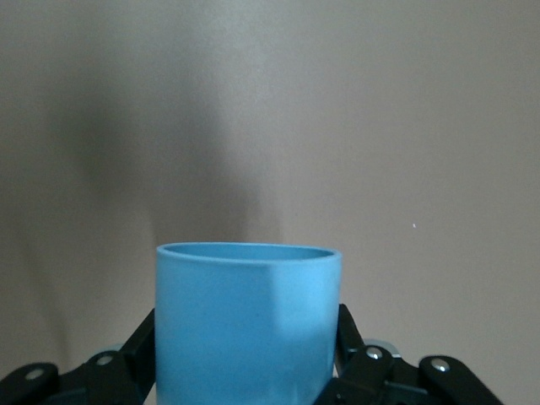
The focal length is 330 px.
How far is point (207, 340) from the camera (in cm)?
10.8
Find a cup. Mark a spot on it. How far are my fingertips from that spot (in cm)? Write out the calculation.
Where the fingertips would meet: at (250, 322), depth ~ 16.4 cm
Cup: at (246, 311), depth ~ 10.7 cm
Ahead = object depth - fingertip depth = 10.7 - 16.4 = -5.7 cm
Right of the fingertips ~ 0.3 cm
Down from the fingertips ~ -2.4 cm
Total distance = sqrt(ahead**2 + right**2 + down**2) = sqrt((-5.7)**2 + 0.3**2 + (-2.4)**2) = 6.2 cm
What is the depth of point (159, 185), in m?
0.251
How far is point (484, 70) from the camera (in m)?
0.303
